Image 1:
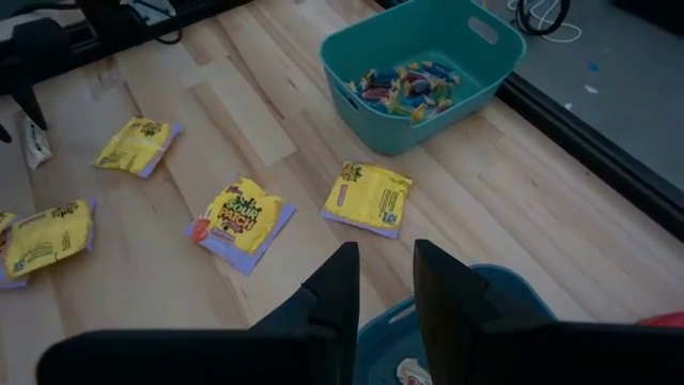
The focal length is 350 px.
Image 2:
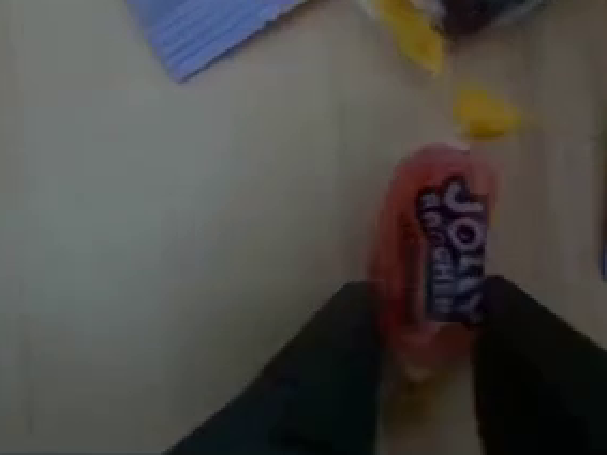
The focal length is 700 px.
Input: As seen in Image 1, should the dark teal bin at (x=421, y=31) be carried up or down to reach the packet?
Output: Down.
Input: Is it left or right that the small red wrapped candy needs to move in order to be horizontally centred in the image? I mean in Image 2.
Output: Left.
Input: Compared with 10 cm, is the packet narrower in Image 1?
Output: Yes.
